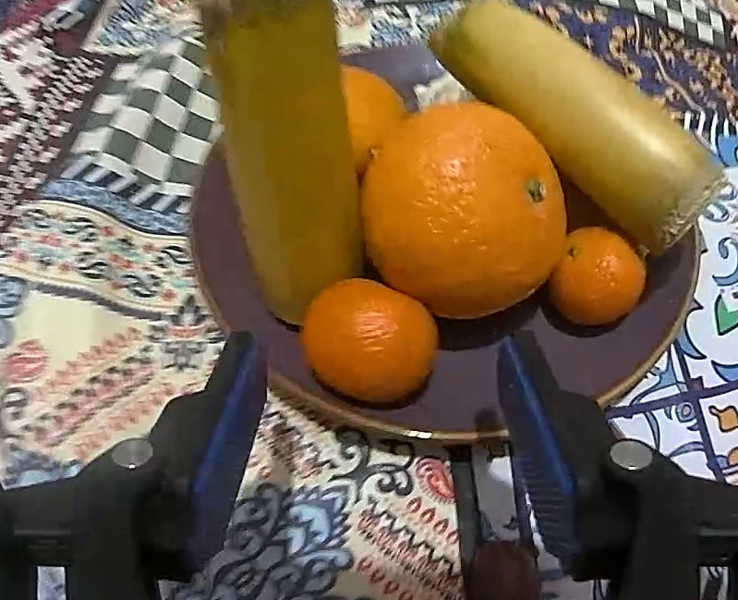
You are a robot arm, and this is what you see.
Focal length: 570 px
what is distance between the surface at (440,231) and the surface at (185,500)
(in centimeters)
9.9
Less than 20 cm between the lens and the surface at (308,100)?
yes
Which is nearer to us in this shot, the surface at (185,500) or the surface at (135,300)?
surface at (185,500)
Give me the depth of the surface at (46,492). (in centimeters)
7.4
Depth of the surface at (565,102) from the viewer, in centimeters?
16.2
